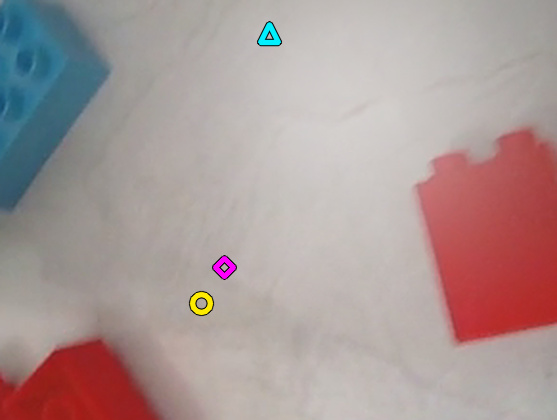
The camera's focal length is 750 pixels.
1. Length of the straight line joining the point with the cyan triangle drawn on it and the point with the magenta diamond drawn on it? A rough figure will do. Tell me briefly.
Around 7cm.
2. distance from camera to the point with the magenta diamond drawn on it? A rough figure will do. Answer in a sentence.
It's roughly 22cm from the lens.
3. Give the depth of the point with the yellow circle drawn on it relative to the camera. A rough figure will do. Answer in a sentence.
It's 22cm away.
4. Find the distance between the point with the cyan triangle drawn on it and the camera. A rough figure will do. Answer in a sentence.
I'd estimate 21cm.
